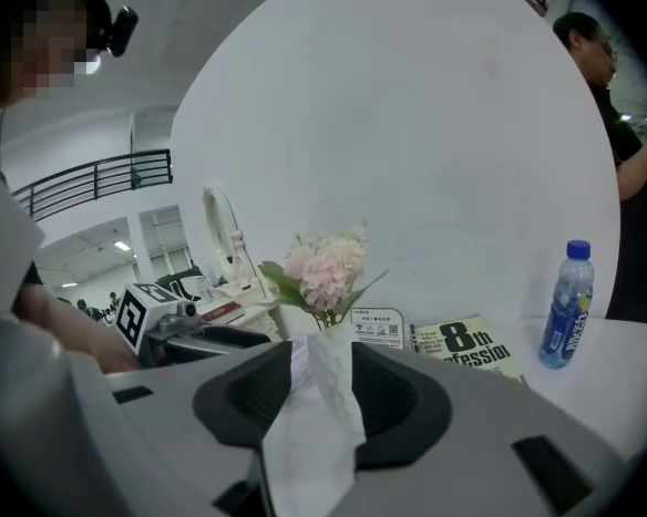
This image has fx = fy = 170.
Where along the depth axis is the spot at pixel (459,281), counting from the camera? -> 33.2 cm.
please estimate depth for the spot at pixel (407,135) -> 31.2 cm.
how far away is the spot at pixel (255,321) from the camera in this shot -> 79.5 cm.
